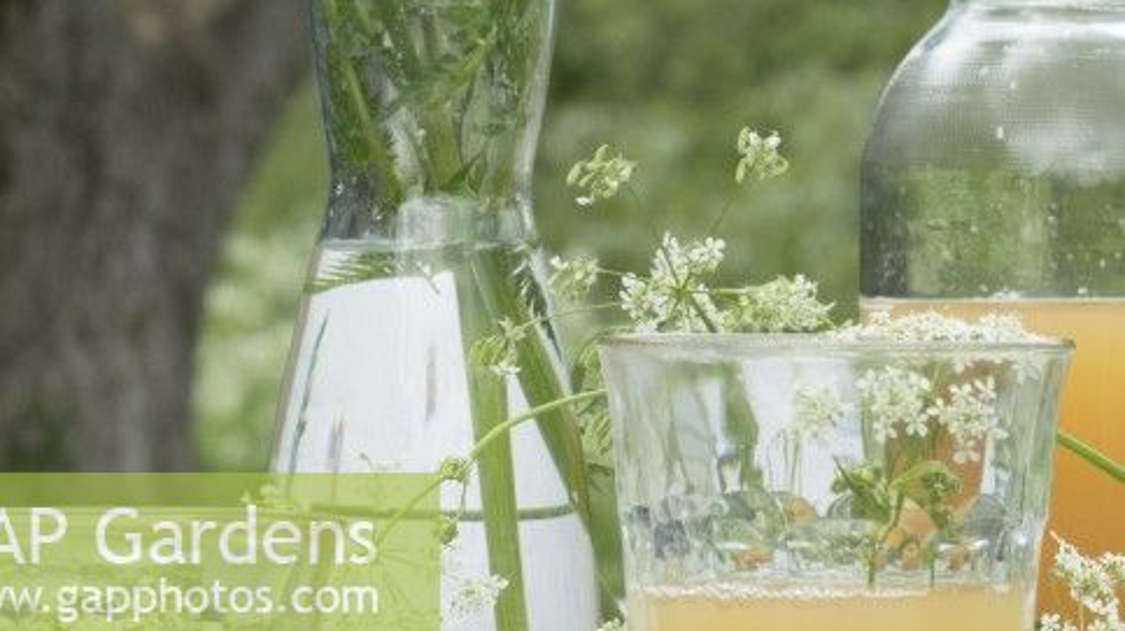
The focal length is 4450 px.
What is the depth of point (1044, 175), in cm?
103.9
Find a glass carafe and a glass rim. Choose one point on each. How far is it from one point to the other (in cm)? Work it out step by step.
Glass carafe: pixel (443, 406), depth ~ 94.1 cm
Glass rim: pixel (828, 345), depth ~ 81.3 cm
Gap across the image ~ 7.4 cm
Depth gap = 94.1 - 81.3 = 12.8 cm
Distance = sqrt(gap across the image**2 + depth gap**2) = sqrt(7.4**2 + 12.8**2) = 14.8 cm
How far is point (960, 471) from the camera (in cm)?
82.1
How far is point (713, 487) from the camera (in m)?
0.826
